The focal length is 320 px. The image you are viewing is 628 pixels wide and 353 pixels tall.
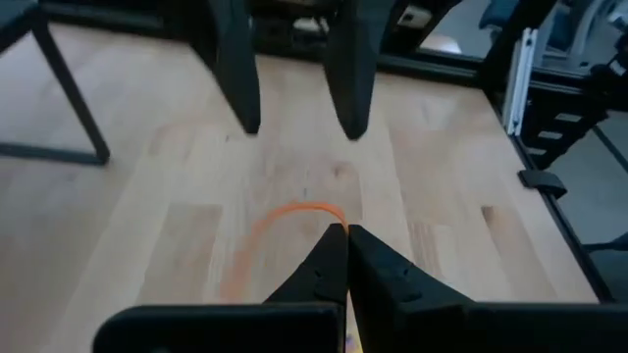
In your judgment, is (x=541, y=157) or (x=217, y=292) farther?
(x=541, y=157)

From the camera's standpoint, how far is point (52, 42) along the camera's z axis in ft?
0.733

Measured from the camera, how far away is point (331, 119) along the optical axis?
1.367 feet

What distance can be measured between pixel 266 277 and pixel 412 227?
156 millimetres

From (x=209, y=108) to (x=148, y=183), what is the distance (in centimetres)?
12.8

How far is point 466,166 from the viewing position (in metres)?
0.401

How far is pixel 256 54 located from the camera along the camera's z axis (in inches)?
19.12

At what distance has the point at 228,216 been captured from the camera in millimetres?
301

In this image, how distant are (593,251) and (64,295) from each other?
1.672 ft

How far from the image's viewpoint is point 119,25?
0.459 meters

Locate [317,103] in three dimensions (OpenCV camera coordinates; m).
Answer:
(0.001, -0.104, 0.433)

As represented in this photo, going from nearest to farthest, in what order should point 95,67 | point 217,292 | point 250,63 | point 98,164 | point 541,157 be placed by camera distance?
point 250,63 → point 217,292 → point 98,164 → point 95,67 → point 541,157

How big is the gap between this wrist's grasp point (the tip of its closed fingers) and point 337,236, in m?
0.016

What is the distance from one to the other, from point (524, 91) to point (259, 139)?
38.9cm

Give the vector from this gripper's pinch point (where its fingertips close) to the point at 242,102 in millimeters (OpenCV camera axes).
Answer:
(-36, -46, 2)

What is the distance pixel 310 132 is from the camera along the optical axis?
393 millimetres

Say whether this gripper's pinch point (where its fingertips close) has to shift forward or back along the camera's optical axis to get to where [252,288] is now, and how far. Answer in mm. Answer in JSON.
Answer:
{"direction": "forward", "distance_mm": 152}

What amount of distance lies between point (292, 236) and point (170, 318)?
10.50 inches

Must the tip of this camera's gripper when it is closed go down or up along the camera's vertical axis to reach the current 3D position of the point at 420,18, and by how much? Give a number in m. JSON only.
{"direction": "up", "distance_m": 0.112}

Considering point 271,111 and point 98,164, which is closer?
point 98,164

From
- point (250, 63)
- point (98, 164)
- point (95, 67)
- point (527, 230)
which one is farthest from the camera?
point (95, 67)

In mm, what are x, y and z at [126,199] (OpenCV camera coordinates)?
(-177, 18, 294)

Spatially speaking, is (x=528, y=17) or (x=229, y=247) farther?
(x=528, y=17)

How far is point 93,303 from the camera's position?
23.5 centimetres

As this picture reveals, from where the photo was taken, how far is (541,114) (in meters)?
0.559

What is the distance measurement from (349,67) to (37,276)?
0.279 m

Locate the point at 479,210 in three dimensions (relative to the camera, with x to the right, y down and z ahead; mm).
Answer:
(183, 34, 356)
